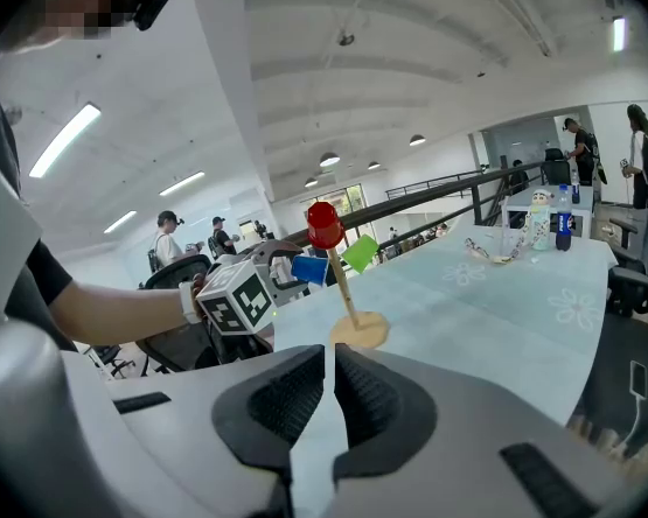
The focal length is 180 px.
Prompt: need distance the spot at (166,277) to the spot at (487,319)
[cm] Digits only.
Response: 99.0

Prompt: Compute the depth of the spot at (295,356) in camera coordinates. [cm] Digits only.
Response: 9.0

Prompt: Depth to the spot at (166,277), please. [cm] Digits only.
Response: 52.4

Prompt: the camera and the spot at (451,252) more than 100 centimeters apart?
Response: no

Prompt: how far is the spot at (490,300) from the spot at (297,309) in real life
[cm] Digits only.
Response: 66.2

